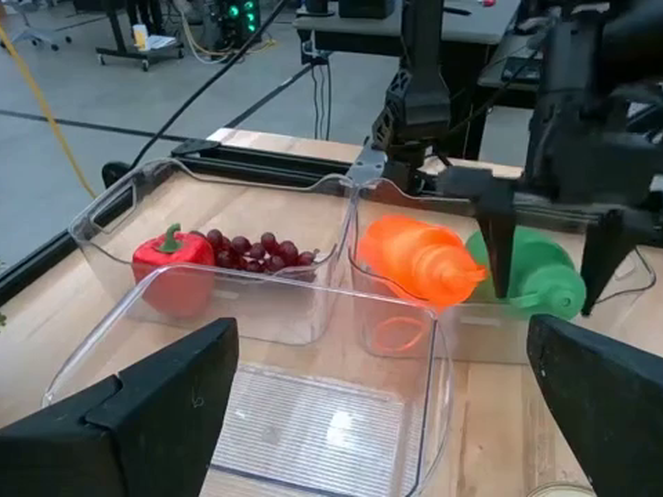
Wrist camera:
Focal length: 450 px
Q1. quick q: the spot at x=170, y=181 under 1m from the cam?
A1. Yes

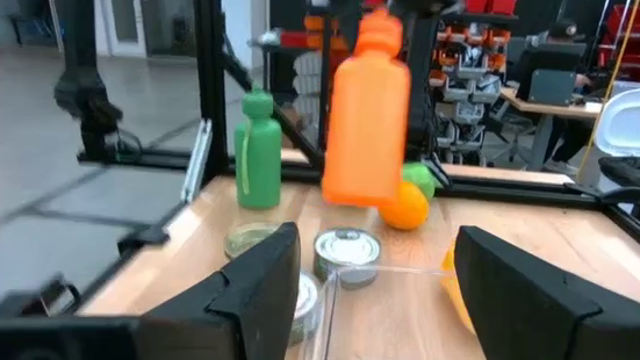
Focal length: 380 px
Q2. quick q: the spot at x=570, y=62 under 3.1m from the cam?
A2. Yes

